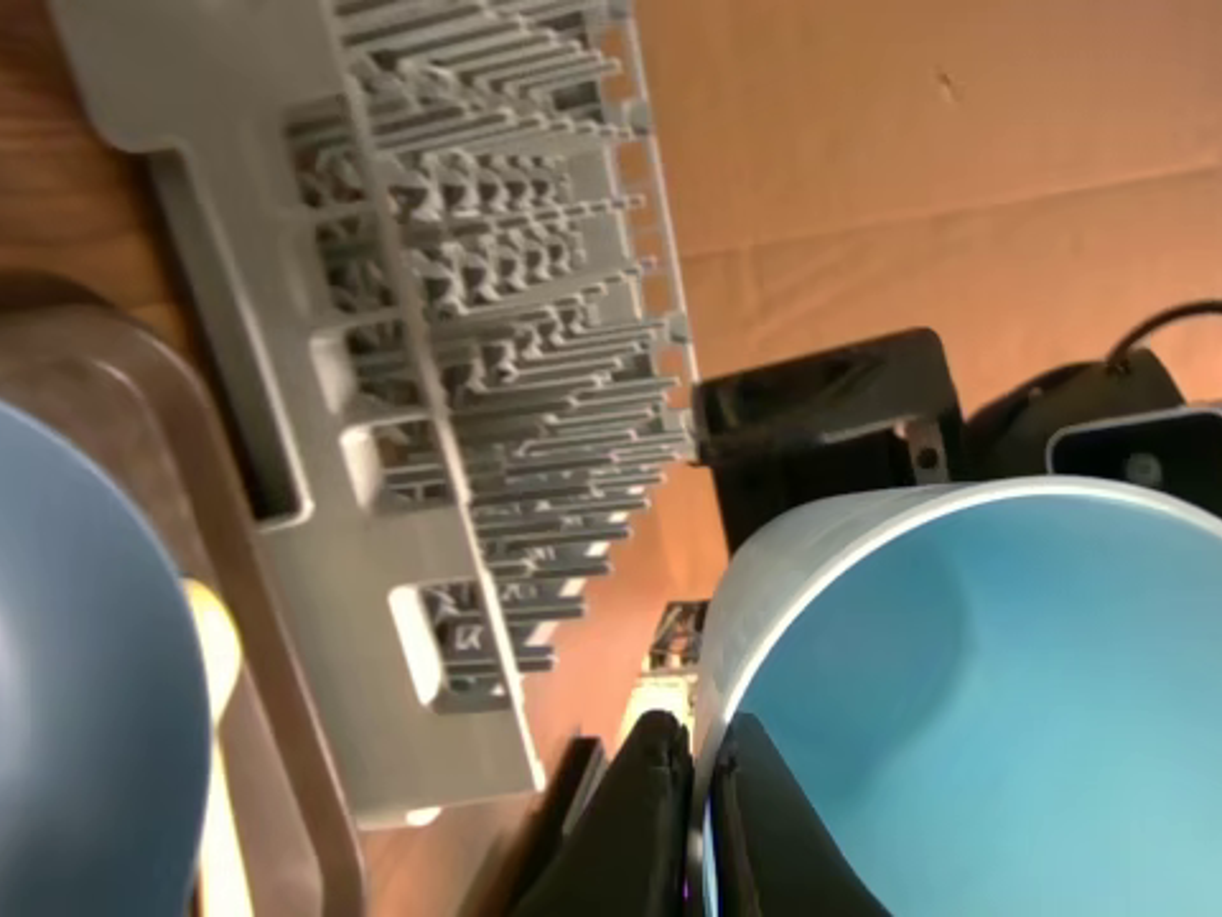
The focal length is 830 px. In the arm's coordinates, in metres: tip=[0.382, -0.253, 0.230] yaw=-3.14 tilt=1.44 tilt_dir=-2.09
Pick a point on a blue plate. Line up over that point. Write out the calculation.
Blue plate: at (39, 729)
Going straight down, the gripper lands: left of the picture
Gap right in the picture ≈ 0.095 m
Gap up in the picture ≈ 0.040 m
Picture right, in the arm's axes = (cos(yaw), sin(yaw)) = (cos(-3.14), sin(-3.14)) = (-1.000, -0.002)
Picture up, in the arm's axes = (-sin(yaw), cos(yaw)) = (0.002, -1.000)
Move = gap right · picture right + gap up · picture up = 0.095 · (-1.000, -0.002) + 0.040 · (0.002, -1.000) = (-0.095, -0.040) m
Goal = tip + move = (0.382, -0.253) + (-0.095, -0.040) = (0.287, -0.293) m
Distance to move = √((-0.095)² + (-0.040)²) = 0.103 m
Lined up before the move (within 0.02 m)? 0.103 ≥ 0.02, so no
